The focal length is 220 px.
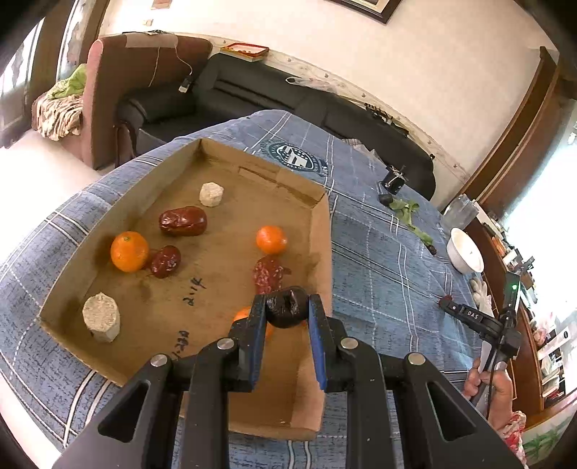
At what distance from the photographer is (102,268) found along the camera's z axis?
0.14 metres

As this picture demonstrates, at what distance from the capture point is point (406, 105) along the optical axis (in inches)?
45.94

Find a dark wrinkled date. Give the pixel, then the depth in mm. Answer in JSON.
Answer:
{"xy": [286, 312], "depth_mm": 110}

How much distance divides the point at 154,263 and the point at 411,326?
315 millimetres

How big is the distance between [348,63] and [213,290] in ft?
5.39

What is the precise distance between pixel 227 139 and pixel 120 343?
1.156 ft

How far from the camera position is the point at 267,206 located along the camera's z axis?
0.940ft

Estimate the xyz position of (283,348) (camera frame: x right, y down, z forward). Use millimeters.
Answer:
(-3, 89, 173)

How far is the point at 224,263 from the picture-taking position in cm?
20.3

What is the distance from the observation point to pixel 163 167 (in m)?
0.21

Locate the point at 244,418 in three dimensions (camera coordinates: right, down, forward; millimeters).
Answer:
(-31, 127, 122)

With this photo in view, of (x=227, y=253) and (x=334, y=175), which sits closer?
(x=227, y=253)

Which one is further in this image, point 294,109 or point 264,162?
point 294,109

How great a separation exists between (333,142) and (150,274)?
2.061 feet

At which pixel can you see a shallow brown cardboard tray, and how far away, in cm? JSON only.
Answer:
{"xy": [320, 235], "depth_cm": 26.5}

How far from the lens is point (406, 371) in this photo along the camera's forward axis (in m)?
0.06

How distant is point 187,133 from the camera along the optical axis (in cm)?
99.8

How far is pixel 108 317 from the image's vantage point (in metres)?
0.11

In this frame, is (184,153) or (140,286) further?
(184,153)
